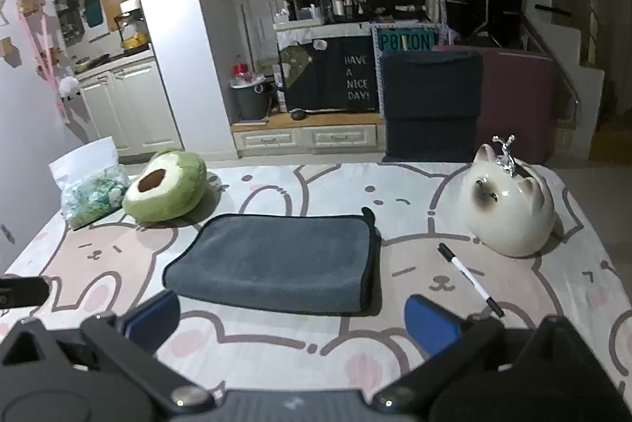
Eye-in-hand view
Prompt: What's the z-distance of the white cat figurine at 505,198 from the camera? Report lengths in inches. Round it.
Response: Its depth is about 16 inches.

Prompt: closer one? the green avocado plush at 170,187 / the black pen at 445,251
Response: That's the black pen.

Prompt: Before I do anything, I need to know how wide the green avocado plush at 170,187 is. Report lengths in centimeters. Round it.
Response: Maybe 17 centimeters.

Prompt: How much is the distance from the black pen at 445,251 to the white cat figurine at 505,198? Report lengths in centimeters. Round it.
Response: Somewhere around 12 centimeters.

